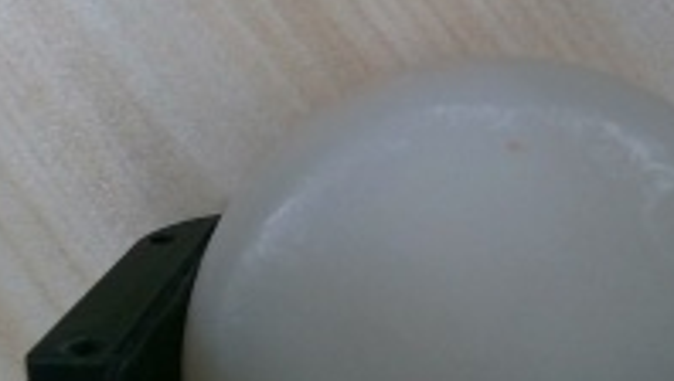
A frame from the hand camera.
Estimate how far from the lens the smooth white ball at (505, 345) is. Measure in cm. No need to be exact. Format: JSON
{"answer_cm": 7}
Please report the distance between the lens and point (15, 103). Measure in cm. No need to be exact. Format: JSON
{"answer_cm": 11}
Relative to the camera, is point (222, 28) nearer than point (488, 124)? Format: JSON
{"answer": false}
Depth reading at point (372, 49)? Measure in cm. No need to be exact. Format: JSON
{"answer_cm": 10}
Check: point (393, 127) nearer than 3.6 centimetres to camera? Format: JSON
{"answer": false}
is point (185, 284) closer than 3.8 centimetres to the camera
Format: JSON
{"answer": false}
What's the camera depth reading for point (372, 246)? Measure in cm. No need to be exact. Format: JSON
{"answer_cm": 7}
